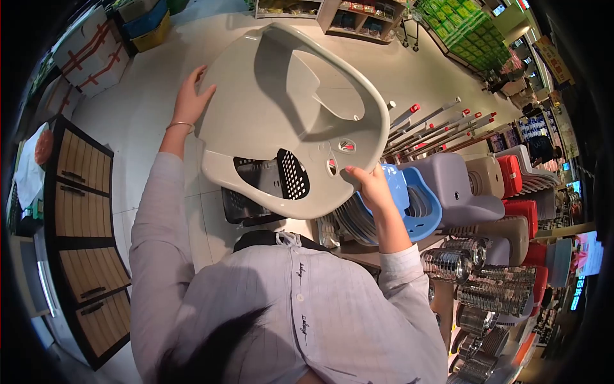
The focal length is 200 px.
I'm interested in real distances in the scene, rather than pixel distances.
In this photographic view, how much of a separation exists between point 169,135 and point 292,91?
0.924ft

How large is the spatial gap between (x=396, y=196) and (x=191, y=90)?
2.999ft

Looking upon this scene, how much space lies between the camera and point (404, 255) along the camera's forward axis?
1.137 ft

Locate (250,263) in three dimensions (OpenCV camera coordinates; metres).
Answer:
(-0.081, 0.097, 0.263)

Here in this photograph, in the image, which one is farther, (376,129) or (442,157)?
(442,157)

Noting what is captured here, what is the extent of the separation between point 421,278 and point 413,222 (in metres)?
0.474

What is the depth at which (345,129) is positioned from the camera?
390 millimetres

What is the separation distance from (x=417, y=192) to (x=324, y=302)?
30.63 inches

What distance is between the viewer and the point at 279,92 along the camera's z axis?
0.406 metres

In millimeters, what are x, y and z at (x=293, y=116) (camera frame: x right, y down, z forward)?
(-35, -190, 452)

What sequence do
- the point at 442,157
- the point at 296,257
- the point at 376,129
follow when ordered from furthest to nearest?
the point at 442,157
the point at 376,129
the point at 296,257

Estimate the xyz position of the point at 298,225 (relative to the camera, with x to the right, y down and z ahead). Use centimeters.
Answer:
(-6.9, 21.0, 136.1)

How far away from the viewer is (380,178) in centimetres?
34.6

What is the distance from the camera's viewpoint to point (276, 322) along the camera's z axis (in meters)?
0.186

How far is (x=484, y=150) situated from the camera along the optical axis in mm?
2194

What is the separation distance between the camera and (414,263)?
340 mm

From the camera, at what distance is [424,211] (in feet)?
2.544

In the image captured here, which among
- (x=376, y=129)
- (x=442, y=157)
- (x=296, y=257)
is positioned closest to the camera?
(x=296, y=257)

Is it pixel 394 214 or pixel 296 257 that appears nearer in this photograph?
pixel 296 257

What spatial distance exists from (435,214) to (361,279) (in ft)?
2.031

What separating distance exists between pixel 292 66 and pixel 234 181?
0.947 ft

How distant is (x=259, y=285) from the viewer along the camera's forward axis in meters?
0.231
